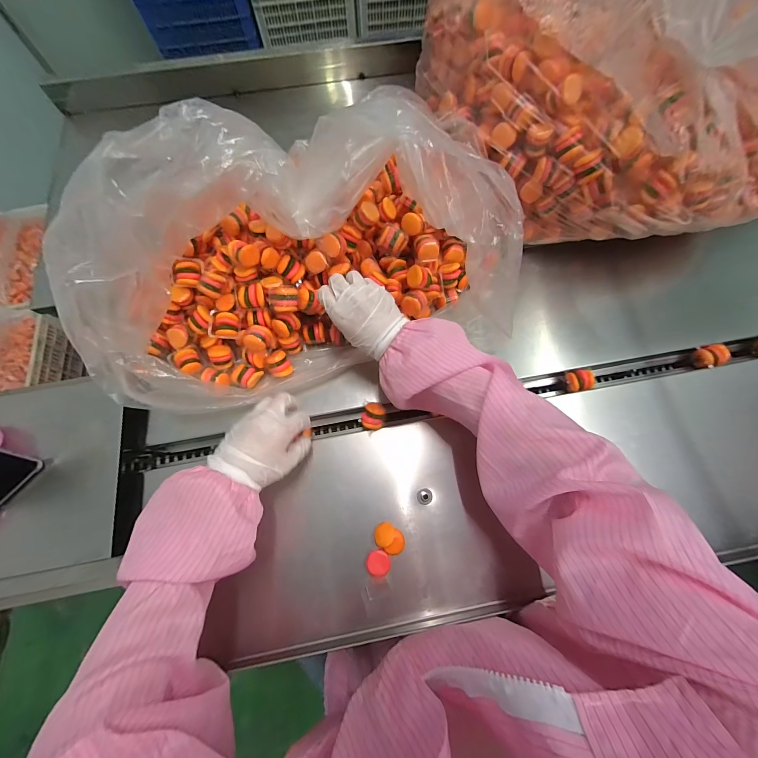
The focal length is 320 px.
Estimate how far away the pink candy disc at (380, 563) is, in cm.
38.4
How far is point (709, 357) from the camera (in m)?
0.47
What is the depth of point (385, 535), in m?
0.39
